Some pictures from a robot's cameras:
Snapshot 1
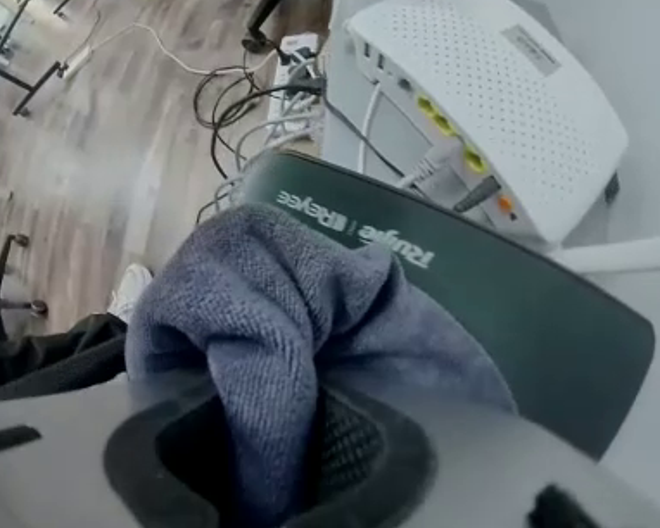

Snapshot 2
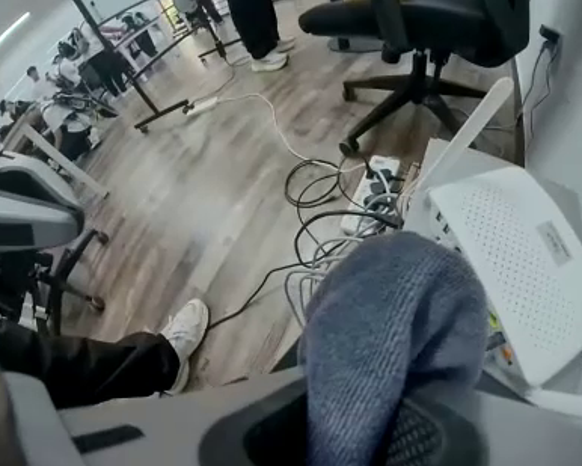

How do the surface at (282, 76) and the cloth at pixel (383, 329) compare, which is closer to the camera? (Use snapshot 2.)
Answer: the cloth at pixel (383, 329)
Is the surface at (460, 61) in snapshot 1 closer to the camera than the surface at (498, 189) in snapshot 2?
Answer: yep
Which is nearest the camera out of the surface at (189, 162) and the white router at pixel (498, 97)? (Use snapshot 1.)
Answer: the white router at pixel (498, 97)
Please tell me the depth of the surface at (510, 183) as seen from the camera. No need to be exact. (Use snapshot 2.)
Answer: about 6 inches
